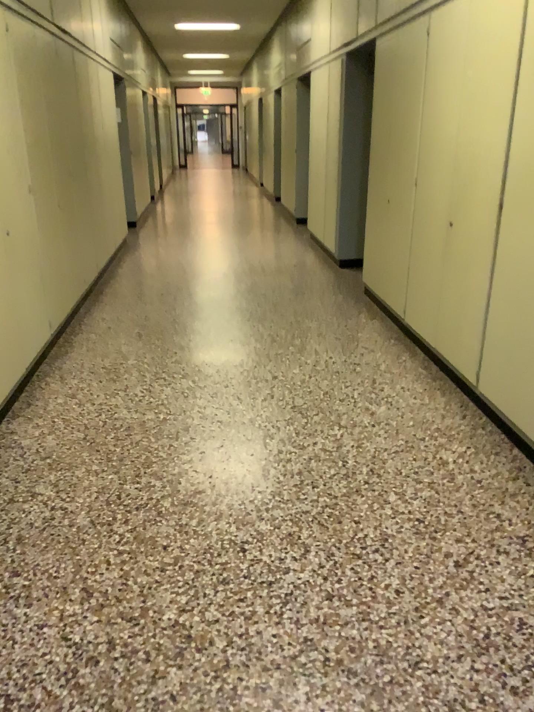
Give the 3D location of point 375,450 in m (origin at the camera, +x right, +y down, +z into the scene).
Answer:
(0.54, 0.50, 2.88)

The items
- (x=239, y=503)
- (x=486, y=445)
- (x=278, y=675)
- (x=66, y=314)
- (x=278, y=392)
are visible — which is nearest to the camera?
(x=278, y=675)

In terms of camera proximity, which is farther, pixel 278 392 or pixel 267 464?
pixel 278 392

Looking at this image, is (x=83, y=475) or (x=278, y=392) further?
(x=278, y=392)

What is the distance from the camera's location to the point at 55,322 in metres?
4.28

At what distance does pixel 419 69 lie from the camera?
3.81 m

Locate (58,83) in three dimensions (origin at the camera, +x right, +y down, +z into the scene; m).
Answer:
(-1.62, -2.07, 4.60)

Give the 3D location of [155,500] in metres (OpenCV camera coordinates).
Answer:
(-0.47, 0.66, 2.53)

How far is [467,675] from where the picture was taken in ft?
5.60

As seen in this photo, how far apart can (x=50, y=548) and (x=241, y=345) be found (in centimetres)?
228

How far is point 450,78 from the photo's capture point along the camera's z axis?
3350 millimetres

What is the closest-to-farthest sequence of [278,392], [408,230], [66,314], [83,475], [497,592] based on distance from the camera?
[497,592] < [83,475] < [278,392] < [408,230] < [66,314]

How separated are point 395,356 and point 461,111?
62.8 inches

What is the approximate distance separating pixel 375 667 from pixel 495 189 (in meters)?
2.24

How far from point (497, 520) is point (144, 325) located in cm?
314

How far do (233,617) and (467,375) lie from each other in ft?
6.68

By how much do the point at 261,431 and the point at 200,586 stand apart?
113 cm

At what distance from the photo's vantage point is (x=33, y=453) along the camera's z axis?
2.90 metres

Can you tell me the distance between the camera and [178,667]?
5.71ft

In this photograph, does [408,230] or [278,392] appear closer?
[278,392]

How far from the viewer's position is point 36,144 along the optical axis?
3.99 meters

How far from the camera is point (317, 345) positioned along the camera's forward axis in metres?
4.27

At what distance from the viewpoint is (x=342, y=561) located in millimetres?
2148
